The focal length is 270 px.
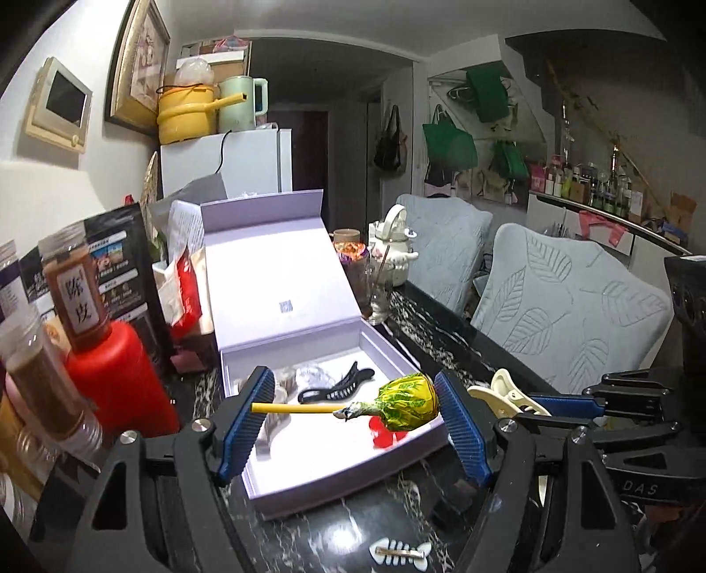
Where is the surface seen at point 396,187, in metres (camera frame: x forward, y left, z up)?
(2.201, -0.389, 0.963)

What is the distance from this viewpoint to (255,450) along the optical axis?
10.26 inches

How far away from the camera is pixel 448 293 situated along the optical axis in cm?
79.3

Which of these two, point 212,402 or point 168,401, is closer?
point 168,401

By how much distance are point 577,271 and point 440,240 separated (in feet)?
1.60

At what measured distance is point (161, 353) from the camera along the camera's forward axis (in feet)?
1.05

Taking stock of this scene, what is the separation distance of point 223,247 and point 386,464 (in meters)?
0.40

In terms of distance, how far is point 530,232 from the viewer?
503 millimetres

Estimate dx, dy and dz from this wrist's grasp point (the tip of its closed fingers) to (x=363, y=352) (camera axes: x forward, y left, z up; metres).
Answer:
(0.302, -0.020, -0.053)

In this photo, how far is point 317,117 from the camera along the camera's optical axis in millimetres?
3194

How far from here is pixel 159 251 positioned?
49.0 centimetres

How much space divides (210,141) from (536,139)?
236.6cm

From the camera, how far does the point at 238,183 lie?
2.851 feet

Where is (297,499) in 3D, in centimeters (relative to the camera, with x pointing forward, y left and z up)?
(19.1, 4.9, -18.1)

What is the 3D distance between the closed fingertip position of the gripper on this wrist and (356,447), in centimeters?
19.8

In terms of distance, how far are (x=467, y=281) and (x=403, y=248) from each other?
271 mm

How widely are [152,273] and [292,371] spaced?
0.792 ft

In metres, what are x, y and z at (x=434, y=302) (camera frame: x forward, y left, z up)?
(0.600, -0.190, -0.009)

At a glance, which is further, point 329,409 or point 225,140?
point 225,140

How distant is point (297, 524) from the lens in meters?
0.19

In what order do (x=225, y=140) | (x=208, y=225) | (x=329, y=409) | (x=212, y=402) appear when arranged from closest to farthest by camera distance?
(x=329, y=409)
(x=212, y=402)
(x=208, y=225)
(x=225, y=140)

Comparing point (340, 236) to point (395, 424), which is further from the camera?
point (340, 236)

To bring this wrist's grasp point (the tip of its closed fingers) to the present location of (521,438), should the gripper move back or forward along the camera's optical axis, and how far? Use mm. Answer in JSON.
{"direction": "back", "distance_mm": 68}

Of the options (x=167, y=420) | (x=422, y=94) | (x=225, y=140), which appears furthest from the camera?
(x=422, y=94)

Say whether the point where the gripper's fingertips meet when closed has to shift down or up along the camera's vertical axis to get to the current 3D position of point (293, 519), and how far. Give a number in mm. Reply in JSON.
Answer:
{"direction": "down", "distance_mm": 179}

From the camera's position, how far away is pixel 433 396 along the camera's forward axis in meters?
0.10

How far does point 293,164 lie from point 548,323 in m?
3.76
